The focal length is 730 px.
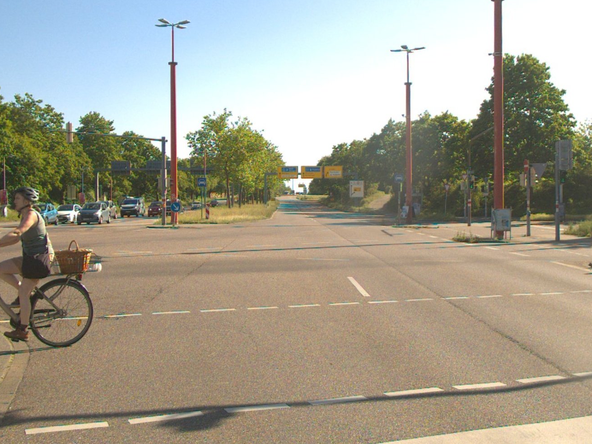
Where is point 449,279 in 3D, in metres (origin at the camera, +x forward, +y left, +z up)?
(15.04, -3.14, -1.12)

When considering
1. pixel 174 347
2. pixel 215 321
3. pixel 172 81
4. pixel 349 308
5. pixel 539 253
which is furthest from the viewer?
pixel 172 81

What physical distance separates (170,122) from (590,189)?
41114 millimetres

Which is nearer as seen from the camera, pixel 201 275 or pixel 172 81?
pixel 201 275

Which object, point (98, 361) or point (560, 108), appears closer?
point (98, 361)

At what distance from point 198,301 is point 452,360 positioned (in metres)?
5.27

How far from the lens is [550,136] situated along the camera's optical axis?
6303cm

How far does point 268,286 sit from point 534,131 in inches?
2141

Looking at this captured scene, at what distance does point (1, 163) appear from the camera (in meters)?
72.5

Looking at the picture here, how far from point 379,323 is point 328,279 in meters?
5.21

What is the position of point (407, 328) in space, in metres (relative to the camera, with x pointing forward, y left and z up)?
(9.34, -1.41, -1.29)

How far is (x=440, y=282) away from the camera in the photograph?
14.5 metres

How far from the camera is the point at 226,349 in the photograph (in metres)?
8.00

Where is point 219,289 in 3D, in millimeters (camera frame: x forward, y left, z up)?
(13008, 1363, -1145)

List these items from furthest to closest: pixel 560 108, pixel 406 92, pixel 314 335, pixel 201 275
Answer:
pixel 560 108, pixel 406 92, pixel 201 275, pixel 314 335

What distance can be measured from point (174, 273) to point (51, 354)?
8.37 m

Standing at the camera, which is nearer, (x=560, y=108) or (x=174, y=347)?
(x=174, y=347)

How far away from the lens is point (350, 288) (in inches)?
524

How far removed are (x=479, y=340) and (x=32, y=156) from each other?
7434 cm

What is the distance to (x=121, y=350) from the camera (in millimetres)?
7780

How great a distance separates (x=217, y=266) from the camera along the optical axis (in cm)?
1771

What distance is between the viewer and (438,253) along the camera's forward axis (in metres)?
22.2

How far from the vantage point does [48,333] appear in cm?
784
